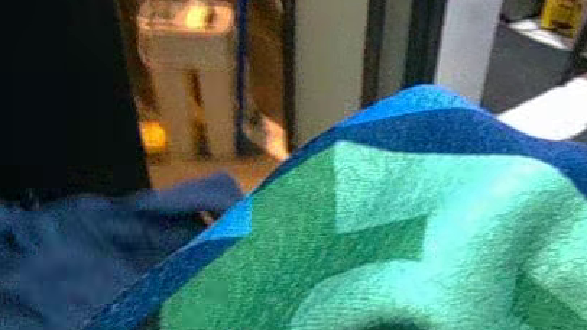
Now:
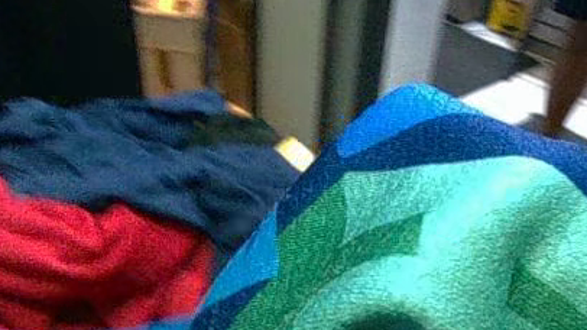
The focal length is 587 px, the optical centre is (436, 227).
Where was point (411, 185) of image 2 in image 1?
moved
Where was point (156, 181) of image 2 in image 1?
out of view
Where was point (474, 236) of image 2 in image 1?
moved
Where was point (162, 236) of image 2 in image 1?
out of view
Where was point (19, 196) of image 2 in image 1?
out of view
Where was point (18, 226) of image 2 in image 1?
out of view
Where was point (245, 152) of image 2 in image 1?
hidden
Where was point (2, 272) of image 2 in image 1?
out of view
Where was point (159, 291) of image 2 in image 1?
out of view
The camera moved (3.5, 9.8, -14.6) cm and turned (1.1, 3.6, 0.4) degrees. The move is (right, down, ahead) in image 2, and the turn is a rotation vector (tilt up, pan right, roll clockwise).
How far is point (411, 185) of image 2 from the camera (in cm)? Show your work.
Match in image 1: it moved, so can't triangulate
Depth ≈ 7.0 cm
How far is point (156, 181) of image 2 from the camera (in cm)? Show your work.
Match in image 1: out of view, so can't triangulate
Depth ≈ 44.5 cm
